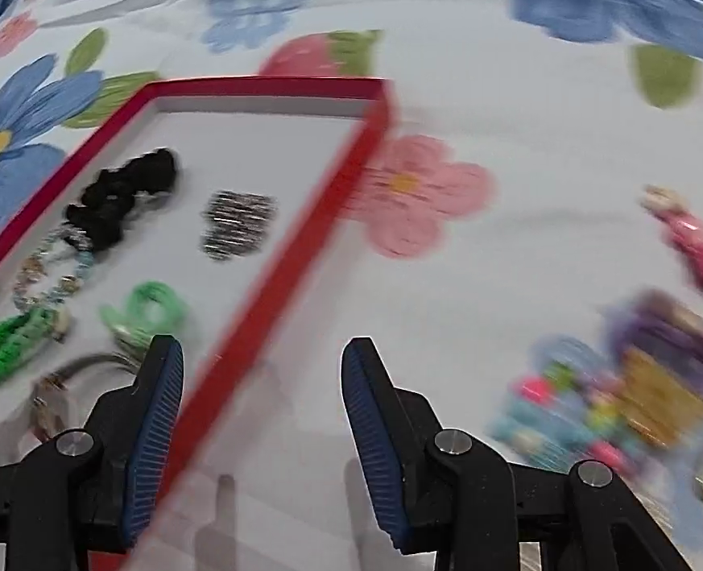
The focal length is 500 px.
The real-world distance between pixel (253, 349) and pixel (26, 230) is approximately 20.9 cm.
The real-world distance between pixel (503, 69) and pixel (159, 545) is approximately 31.0 cm.
The real-world distance between pixel (220, 541) and pixel (567, 105) is approximately 27.5 cm.
The estimated depth of pixel (26, 230) from the camera is 28.8 cm.
From the camera, pixel (253, 349) is more distant than pixel (373, 362) by 9.1 cm.
The camera is separated from pixel (159, 545) by 16.4 cm.
The camera is separated from pixel (220, 541) by 16.4 cm.
Along the camera's viewing axis, pixel (503, 69) is 28.0 cm out.
